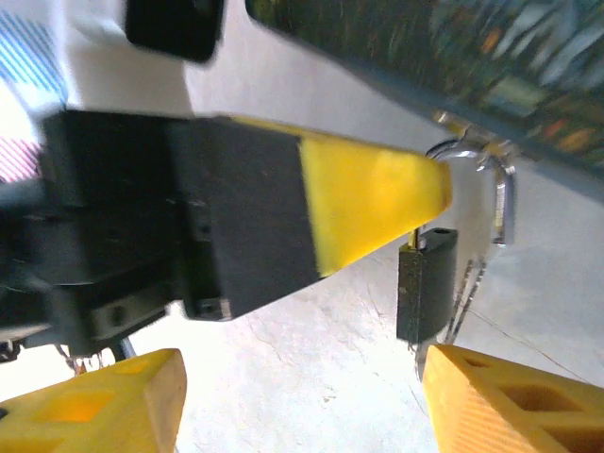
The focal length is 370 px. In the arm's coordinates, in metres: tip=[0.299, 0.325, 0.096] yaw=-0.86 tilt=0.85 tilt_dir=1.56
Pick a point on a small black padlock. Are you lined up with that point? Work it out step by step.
Small black padlock: pixel (425, 283)
Going straight down, the gripper lands at: (433, 317)
Gap right in the picture ~ 0.018 m (measured parallel to the ground, though from here the point appears left of the landing spot)
Gap up in the picture ~ 0.020 m
Picture right, in the arm's axes = (cos(yaw), sin(yaw)) = (cos(-0.86), sin(-0.86)) = (0.652, -0.758)
Picture up, in the arm's axes = (-sin(yaw), cos(yaw)) = (0.758, 0.652)
Move = gap right * picture right + gap up * picture up = 0.018 * (0.652, -0.758) + 0.020 * (0.758, 0.652) = (0.027, -0.001) m
Target = tip + move = (0.299, 0.325) + (0.027, -0.001) = (0.326, 0.324) m
Length of the move = sqrt(0.027**2 + (-0.001)**2) = 0.027 m
Lined up (within 0.02 m)? 0.027 >= 0.02, so no
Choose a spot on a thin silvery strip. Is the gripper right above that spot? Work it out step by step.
Thin silvery strip: pixel (467, 294)
Going straight down, the gripper lands at: (433, 317)
Gap right in the picture ~ 0.015 m
Gap up in the picture ~ 0.011 m
Picture right, in the arm's axes = (cos(yaw), sin(yaw)) = (cos(-0.86), sin(-0.86)) = (0.652, -0.758)
Picture up, in the arm's axes = (-sin(yaw), cos(yaw)) = (0.758, 0.652)
Move = gap right * picture right + gap up * picture up = 0.015 * (0.652, -0.758) + 0.011 * (0.758, 0.652) = (0.018, -0.004) m
Target = tip + move = (0.299, 0.325) + (0.018, -0.004) = (0.317, 0.321) m
Length of the move = sqrt(0.018**2 + (-0.004)**2) = 0.018 m
Lined up (within 0.02 m)? 0.018 < 0.02, so yes
